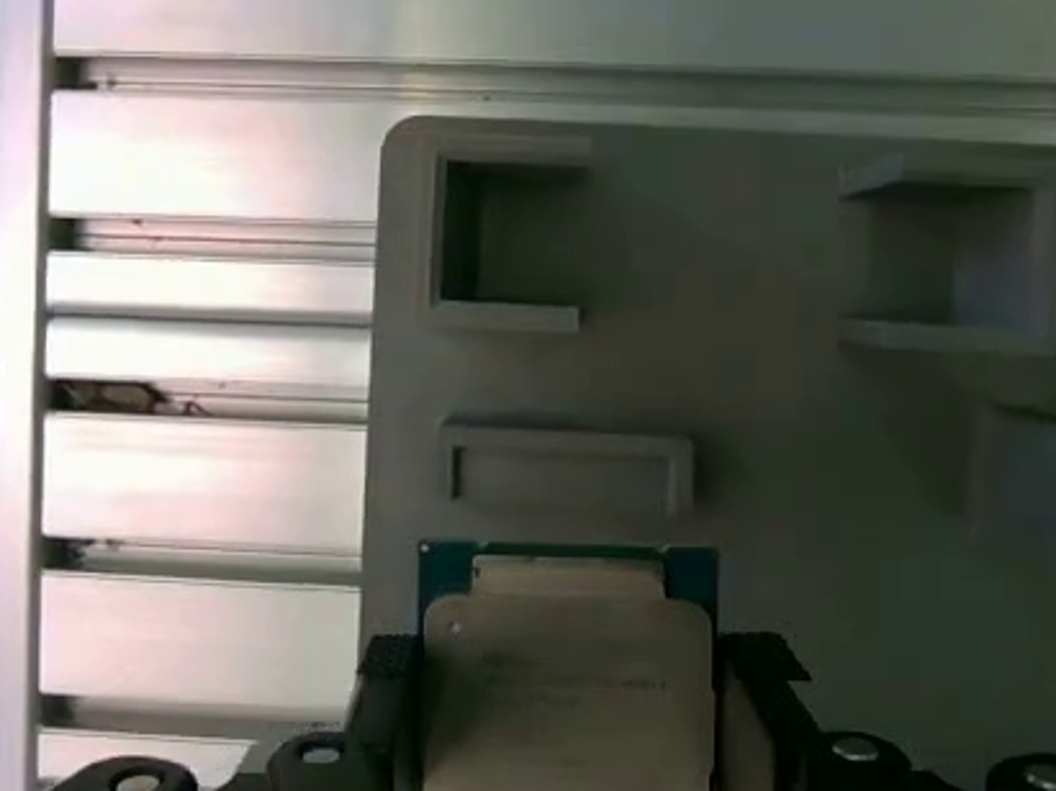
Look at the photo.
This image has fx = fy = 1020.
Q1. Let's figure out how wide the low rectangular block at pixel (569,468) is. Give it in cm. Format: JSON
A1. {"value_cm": 2}

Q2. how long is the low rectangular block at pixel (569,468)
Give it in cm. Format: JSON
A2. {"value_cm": 5}

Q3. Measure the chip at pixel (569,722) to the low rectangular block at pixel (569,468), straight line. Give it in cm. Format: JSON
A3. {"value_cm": 8}

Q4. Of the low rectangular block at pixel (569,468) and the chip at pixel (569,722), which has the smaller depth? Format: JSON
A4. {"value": "chip"}

